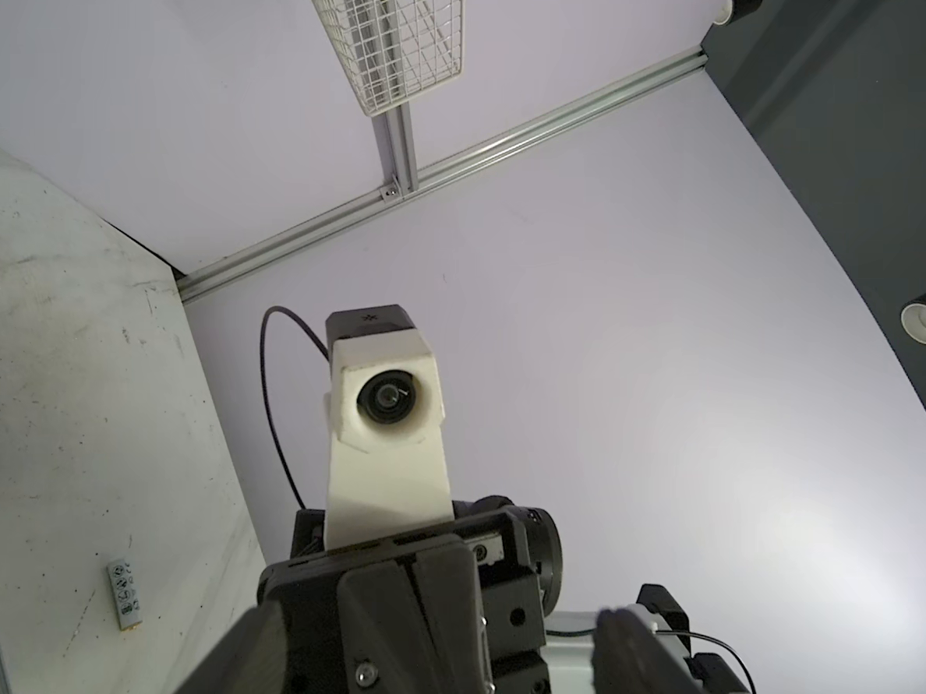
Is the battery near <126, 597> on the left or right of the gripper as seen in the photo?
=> left
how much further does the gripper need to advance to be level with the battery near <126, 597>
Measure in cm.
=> 21.1 cm
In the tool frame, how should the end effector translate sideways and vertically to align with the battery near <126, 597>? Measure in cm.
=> 24.2 cm to the left; 25.4 cm down
